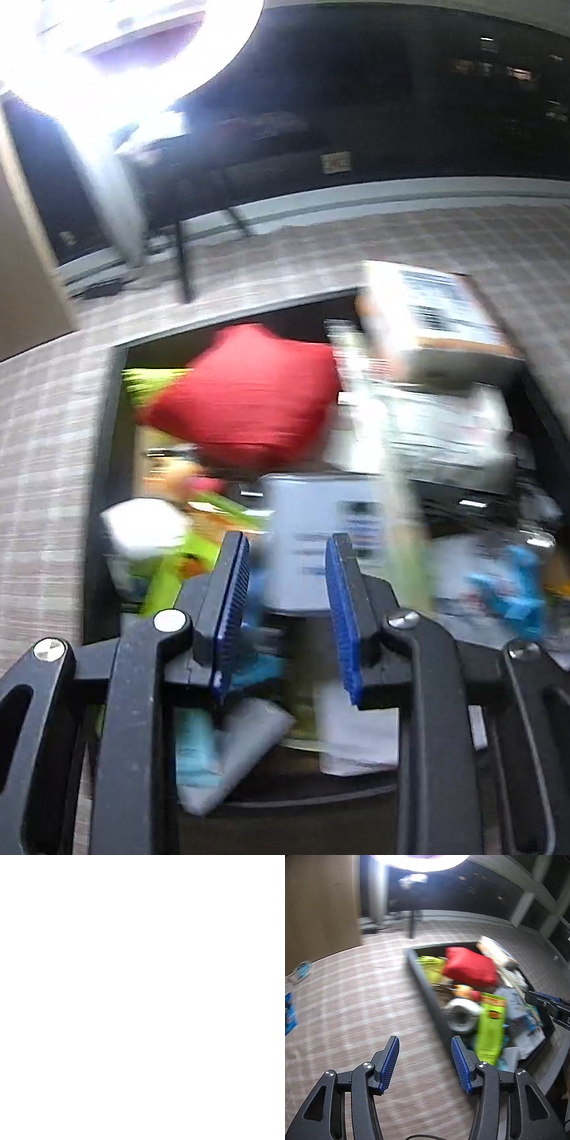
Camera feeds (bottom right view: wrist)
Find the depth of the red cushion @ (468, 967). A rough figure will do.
27 cm
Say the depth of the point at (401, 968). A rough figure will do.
33 cm
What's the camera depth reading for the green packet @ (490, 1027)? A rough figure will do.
21 cm
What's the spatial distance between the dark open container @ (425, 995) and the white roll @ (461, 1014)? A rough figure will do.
8 cm
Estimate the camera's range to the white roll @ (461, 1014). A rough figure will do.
22 cm
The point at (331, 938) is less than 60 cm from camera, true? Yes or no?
yes
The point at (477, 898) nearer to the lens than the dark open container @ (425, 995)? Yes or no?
no
